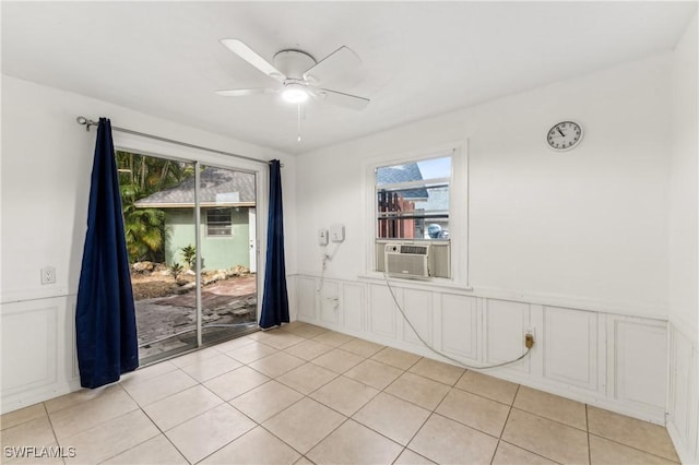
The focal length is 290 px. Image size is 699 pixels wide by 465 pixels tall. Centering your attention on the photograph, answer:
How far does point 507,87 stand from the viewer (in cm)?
238

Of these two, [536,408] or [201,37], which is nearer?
[201,37]

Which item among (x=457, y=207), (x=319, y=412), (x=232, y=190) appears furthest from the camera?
(x=232, y=190)

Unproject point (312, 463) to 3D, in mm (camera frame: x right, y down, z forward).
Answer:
(-215, 1358, 1679)

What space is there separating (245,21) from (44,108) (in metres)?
2.04

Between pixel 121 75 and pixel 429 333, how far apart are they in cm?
354

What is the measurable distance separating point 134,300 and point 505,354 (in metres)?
3.56

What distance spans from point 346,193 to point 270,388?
236cm

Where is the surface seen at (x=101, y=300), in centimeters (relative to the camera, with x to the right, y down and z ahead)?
(-214, 59, 246)

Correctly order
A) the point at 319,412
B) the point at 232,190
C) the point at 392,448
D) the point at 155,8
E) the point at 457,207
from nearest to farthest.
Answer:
the point at 155,8
the point at 392,448
the point at 319,412
the point at 457,207
the point at 232,190

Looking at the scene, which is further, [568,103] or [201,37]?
[568,103]

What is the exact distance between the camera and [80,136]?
8.20 ft

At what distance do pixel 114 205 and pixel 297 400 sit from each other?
2.31 metres

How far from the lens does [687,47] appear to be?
1680 mm

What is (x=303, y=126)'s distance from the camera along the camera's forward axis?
126 inches

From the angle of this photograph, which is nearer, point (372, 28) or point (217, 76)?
point (372, 28)

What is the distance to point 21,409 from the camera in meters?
2.18

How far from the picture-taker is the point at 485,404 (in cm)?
224

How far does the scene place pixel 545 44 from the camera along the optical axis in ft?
5.97

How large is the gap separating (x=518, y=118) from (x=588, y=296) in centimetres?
156

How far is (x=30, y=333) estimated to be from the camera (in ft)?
7.41

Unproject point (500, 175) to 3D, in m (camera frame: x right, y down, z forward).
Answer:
(1.37, -0.52, 2.59)

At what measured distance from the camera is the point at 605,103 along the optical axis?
212 centimetres
